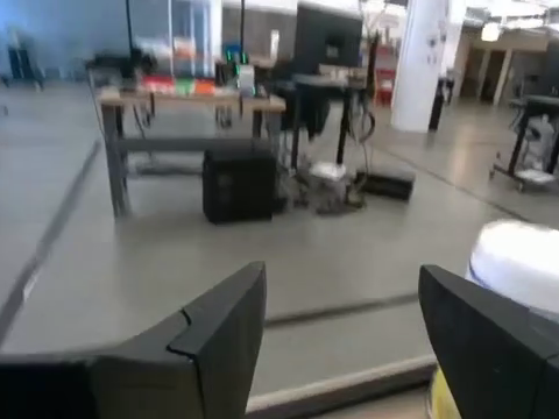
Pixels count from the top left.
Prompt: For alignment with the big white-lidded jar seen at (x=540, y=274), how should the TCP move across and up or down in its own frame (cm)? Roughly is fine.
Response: right by 15 and down by 7

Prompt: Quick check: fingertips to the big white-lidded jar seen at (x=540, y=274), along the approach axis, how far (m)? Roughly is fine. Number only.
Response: 0.13

